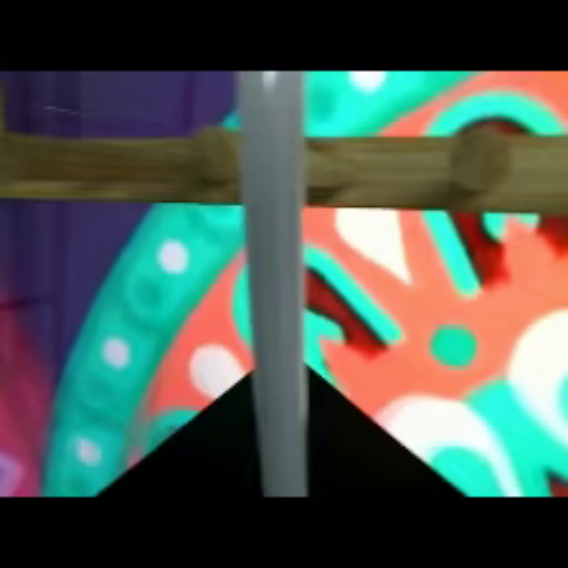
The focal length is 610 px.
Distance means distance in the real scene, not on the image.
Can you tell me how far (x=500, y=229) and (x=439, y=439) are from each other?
0.06 m

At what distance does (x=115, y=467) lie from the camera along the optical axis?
0.23 metres

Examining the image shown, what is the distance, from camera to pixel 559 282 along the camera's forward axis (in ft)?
0.54

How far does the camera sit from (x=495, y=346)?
0.564 ft

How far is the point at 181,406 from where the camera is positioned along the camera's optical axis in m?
0.21

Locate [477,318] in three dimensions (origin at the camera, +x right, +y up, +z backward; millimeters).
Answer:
(60, -7, -173)

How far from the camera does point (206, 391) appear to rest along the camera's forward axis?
210 millimetres

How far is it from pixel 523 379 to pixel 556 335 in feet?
0.05

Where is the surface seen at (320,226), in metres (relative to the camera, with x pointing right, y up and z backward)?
(0.017, 0.020, -0.187)

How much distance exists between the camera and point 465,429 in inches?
7.01

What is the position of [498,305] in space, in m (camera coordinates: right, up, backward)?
(0.065, -0.003, -0.170)

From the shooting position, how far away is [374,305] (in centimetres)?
18.4

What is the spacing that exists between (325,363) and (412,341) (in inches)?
1.10

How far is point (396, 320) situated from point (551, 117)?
69 mm

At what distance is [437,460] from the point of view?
18.2cm

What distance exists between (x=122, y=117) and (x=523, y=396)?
155mm

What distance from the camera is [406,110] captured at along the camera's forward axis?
173mm

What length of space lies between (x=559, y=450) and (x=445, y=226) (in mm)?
69
